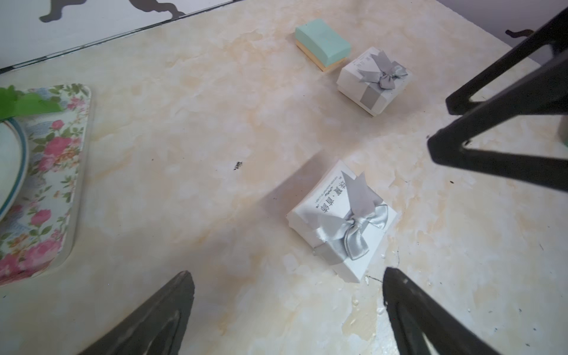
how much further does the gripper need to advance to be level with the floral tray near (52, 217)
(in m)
approx. 0.091 meters
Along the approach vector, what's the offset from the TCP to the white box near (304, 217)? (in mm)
approx. 70 millimeters
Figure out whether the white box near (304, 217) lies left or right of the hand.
right
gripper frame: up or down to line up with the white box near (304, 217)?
down
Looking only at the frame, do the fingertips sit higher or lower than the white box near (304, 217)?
lower
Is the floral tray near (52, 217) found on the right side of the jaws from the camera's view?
no
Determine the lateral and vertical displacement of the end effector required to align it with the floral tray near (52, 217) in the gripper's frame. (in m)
left: 0.229 meters; down: 0.039 meters
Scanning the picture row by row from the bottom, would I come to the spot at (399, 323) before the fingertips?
yes
